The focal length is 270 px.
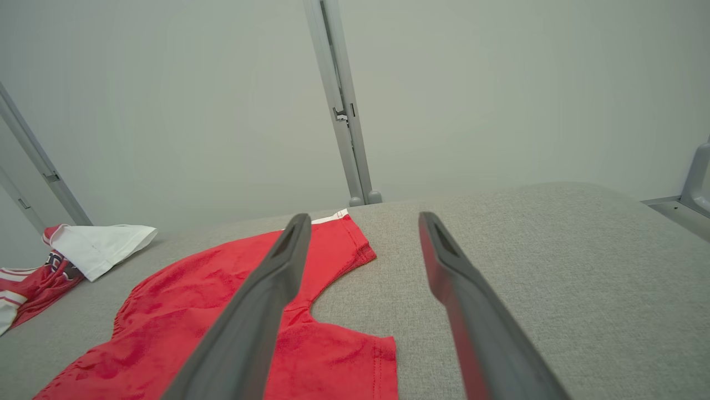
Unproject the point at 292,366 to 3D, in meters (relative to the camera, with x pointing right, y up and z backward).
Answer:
(-0.052, -0.137, -0.220)

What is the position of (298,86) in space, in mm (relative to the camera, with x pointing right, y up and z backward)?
(-144, 278, -677)

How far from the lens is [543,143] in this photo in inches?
27.64

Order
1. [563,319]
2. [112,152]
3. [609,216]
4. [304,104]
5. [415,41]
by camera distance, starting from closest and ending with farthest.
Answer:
[563,319], [609,216], [415,41], [304,104], [112,152]

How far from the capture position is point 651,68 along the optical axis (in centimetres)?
60.5

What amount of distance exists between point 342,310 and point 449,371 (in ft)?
0.350

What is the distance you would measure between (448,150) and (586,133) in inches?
13.57

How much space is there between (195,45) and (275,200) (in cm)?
44.4

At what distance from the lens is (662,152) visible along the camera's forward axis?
68.4cm

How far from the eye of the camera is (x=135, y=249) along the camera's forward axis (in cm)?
46.2

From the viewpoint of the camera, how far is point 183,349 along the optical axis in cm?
25.0

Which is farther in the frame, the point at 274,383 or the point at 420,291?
the point at 420,291

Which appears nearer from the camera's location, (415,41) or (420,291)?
(420,291)

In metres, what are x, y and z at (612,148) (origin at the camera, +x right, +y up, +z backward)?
(0.666, 0.131, -0.691)

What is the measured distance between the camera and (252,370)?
0.057m

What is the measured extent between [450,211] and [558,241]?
13.4 cm

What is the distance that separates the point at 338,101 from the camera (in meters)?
0.690

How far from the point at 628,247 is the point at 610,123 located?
0.581 metres

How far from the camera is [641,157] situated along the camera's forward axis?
69.5cm

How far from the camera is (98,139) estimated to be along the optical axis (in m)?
0.780

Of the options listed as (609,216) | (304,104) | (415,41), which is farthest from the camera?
(304,104)

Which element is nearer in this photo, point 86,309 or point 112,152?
point 86,309

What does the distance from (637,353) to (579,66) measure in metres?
0.683
